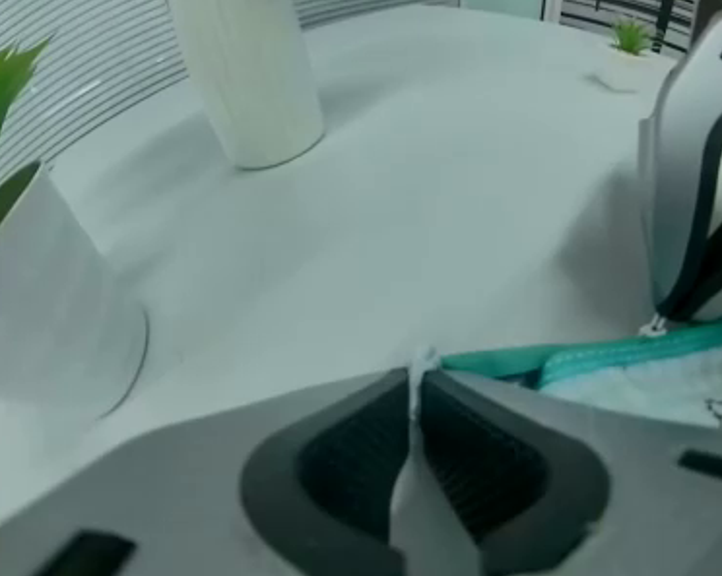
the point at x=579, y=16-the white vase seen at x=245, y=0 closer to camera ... white vase seen at x=245, y=0
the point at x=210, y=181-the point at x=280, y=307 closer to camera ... point at x=280, y=307
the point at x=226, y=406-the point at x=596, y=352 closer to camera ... point at x=596, y=352
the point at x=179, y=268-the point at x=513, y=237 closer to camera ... point at x=513, y=237
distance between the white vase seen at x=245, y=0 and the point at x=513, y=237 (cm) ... 21.5
